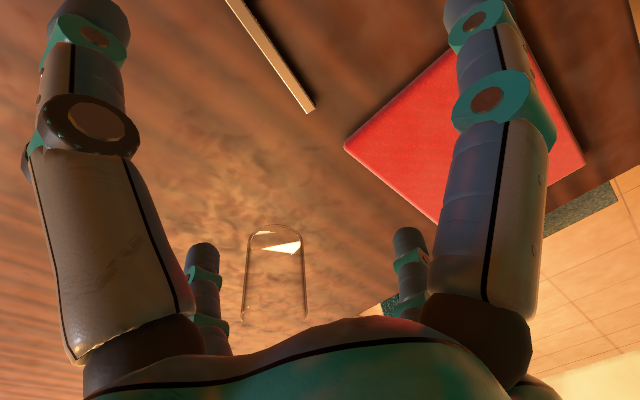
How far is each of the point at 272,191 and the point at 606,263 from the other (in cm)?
261.4

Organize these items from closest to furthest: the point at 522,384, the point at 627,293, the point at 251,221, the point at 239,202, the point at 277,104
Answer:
the point at 522,384, the point at 277,104, the point at 239,202, the point at 251,221, the point at 627,293

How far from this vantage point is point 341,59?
10.86 inches

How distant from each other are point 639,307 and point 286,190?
11.886 ft

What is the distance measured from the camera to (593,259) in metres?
2.02

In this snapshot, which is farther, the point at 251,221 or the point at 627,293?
the point at 627,293

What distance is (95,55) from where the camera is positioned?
0.07 m

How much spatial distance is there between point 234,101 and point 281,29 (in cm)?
7.7

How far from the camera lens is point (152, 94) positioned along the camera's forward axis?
282 mm

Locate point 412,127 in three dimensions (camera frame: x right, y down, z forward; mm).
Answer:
(92, -72, 313)

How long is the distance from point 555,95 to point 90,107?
39.4 cm

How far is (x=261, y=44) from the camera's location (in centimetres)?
25.3

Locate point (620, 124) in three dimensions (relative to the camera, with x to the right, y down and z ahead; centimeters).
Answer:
(33.6, -8.4, 35.2)

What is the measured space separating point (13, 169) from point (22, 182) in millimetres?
17

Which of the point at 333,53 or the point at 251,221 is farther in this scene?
the point at 251,221

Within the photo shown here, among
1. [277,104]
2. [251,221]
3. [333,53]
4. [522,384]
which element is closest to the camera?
[522,384]

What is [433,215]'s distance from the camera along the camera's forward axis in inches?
16.02

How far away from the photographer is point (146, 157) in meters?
0.33

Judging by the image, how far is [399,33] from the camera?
266mm

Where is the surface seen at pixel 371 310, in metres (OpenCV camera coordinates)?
(0.365, 0.783, 2.231)

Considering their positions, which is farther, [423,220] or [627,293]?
[627,293]

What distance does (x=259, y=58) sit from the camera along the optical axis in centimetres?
26.9

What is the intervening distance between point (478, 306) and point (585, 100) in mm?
396
